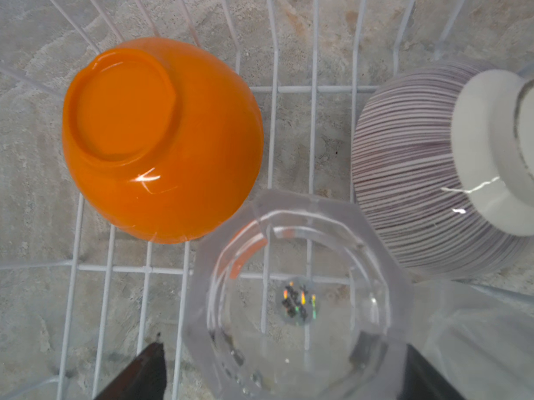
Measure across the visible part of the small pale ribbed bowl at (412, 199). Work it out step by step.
Actual size ≈ 9.7 cm
Opposite edges: (406, 72), (471, 276)
Apparent size = √((471 - 406)² + (276 - 72)²) = 214 px
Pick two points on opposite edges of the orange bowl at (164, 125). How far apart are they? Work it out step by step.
Actual size ≈ 10.1 cm
Opposite edges: (93, 205), (230, 69)
Apparent size = √((230 - 93)² + (205 - 69)²) = 193 px
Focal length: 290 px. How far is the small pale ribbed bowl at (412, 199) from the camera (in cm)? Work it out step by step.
Distance = focal length · actual size / apparent size = 290 · 9.7 / 214 = 13.1 cm
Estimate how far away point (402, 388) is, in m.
0.09
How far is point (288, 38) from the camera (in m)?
0.22
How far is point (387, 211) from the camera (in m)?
0.14
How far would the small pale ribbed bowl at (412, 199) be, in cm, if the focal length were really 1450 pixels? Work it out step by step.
Distance = focal length · actual size / apparent size = 1450 · 9.7 / 214 = 65.7 cm
